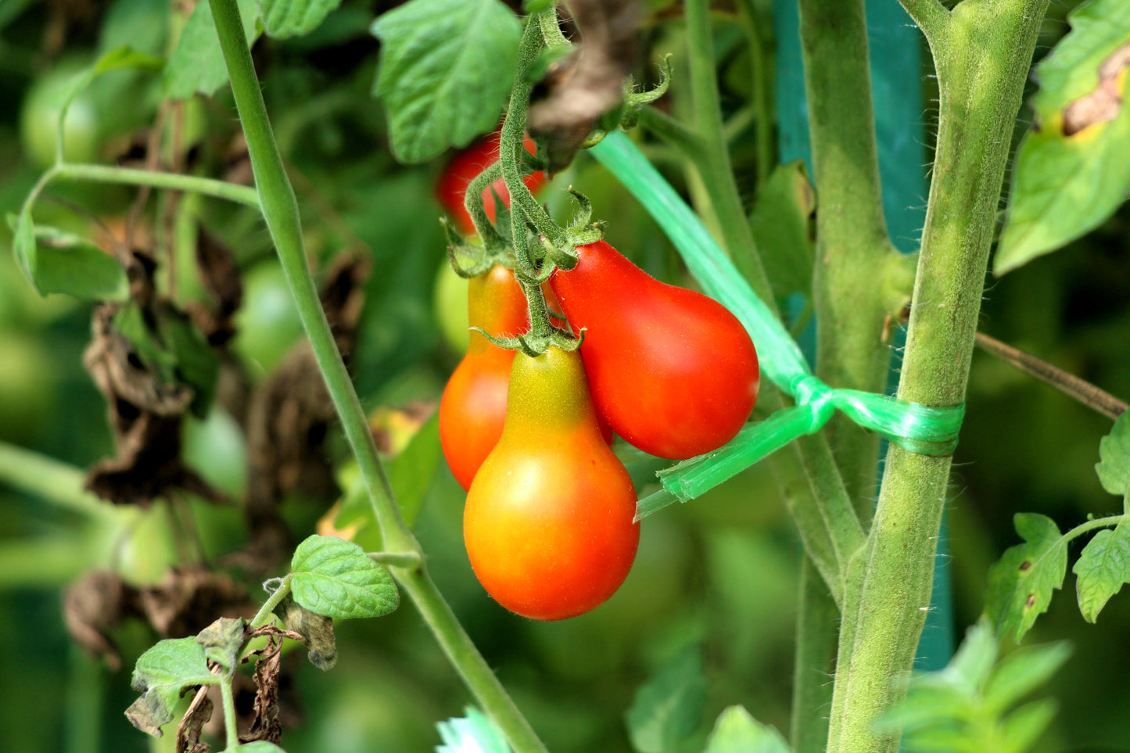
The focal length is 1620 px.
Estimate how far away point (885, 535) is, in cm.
29.3
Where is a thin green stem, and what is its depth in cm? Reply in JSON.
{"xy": [149, 181], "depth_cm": 33.8}
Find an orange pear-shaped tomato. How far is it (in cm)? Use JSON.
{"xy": [551, 499], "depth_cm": 27.8}
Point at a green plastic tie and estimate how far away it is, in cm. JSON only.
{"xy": [769, 355], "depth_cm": 31.3}
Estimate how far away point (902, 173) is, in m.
0.38
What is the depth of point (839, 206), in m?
0.34
